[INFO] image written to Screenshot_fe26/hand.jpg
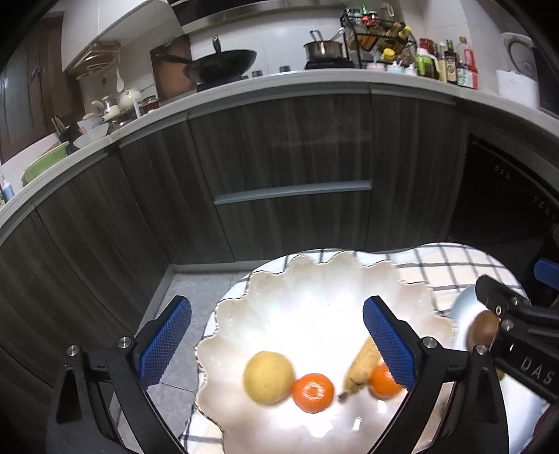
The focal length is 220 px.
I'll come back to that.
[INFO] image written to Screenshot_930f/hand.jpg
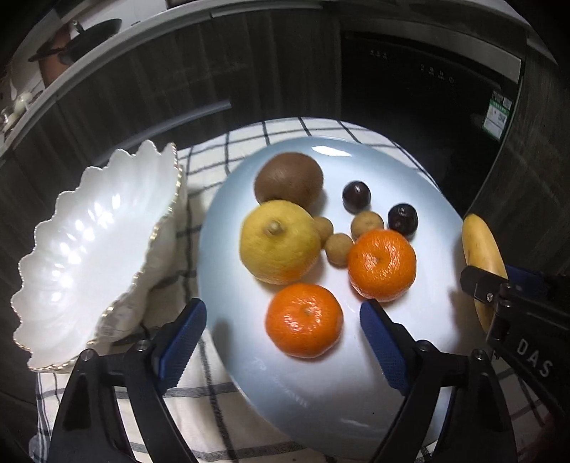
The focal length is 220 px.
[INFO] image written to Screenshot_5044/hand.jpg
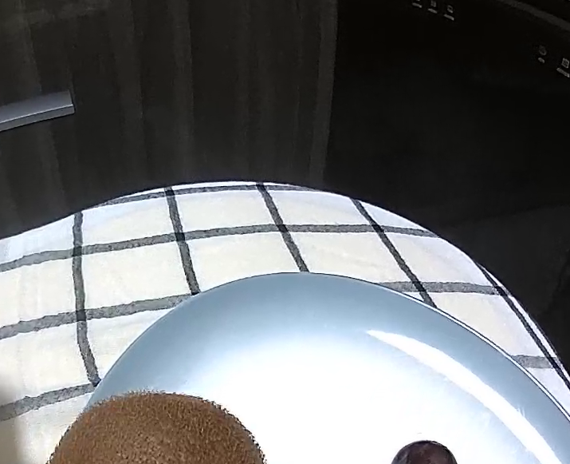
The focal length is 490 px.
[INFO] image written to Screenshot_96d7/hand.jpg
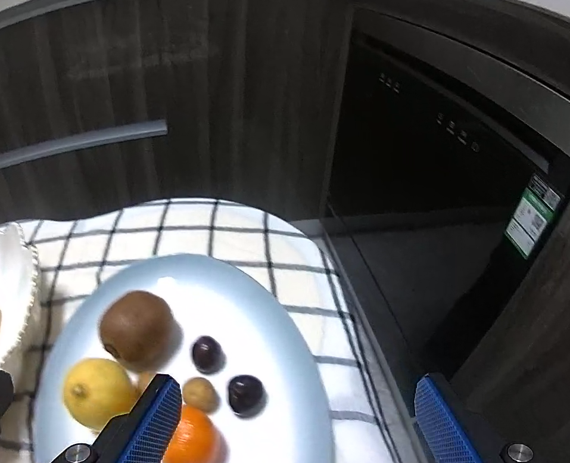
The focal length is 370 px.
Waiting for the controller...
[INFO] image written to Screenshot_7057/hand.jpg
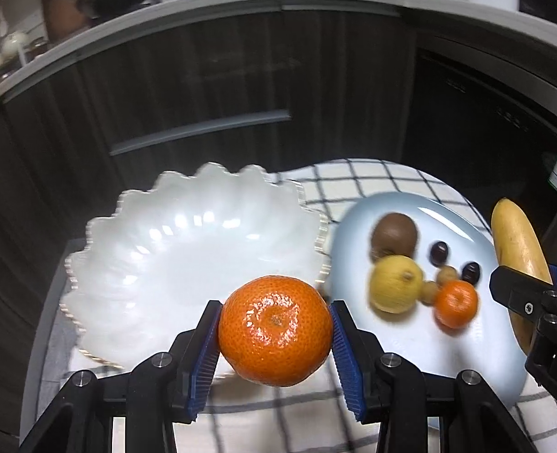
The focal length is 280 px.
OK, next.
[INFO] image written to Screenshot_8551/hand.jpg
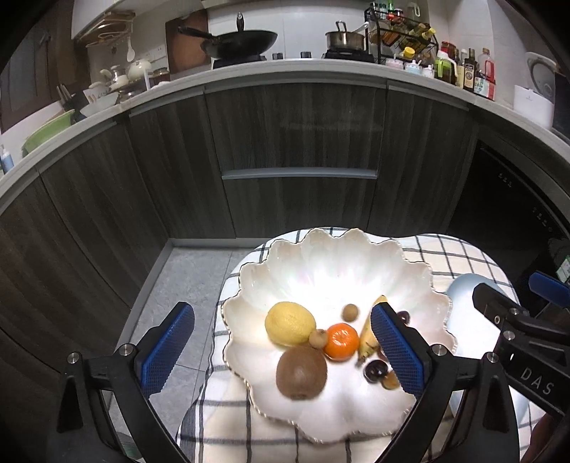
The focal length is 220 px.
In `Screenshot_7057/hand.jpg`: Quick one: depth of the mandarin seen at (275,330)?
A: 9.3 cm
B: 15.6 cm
A

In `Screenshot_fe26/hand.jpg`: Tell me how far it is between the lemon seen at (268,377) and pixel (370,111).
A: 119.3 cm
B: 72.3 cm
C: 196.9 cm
B

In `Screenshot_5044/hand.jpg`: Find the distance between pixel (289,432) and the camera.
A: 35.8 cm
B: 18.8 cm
B

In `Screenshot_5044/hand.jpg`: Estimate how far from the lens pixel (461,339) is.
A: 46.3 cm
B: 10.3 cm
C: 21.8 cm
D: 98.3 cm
C

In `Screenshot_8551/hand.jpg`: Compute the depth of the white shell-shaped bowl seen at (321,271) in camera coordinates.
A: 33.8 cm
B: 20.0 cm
A

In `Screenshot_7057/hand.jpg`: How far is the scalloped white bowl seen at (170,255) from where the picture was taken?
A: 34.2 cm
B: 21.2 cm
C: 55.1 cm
A

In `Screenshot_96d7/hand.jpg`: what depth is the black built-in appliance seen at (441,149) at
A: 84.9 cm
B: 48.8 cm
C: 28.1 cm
B

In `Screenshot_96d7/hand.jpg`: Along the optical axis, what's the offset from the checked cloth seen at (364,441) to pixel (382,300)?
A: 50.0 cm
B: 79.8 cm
A

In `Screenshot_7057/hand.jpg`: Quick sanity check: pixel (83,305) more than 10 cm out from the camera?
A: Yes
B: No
A

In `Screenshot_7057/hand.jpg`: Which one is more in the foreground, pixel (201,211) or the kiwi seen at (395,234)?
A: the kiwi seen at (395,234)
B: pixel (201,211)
A

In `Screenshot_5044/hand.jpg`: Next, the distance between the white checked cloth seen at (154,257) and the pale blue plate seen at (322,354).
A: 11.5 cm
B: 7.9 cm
A

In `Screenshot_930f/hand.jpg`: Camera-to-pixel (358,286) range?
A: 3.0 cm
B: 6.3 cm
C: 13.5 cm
C

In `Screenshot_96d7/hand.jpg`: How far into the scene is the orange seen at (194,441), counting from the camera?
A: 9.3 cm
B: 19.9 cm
B

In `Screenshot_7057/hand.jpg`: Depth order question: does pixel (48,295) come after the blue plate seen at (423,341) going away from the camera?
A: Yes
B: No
A

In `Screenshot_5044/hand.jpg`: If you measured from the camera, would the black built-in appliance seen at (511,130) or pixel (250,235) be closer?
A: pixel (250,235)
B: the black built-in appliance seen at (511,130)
A

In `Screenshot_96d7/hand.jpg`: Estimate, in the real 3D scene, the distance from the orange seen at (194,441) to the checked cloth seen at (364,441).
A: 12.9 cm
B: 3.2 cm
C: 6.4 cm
A

